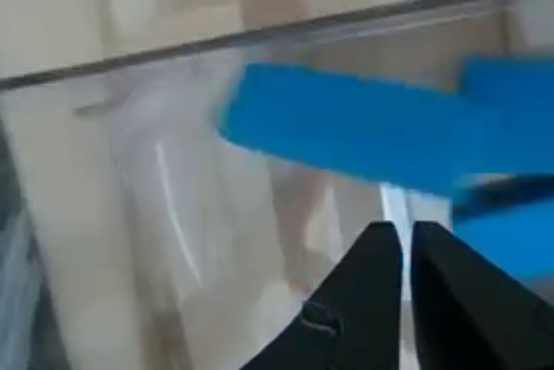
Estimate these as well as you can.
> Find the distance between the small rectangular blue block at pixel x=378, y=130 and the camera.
0.180 m
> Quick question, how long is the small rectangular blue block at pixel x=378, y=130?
0.071 m
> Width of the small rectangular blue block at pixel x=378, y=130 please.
0.027 m
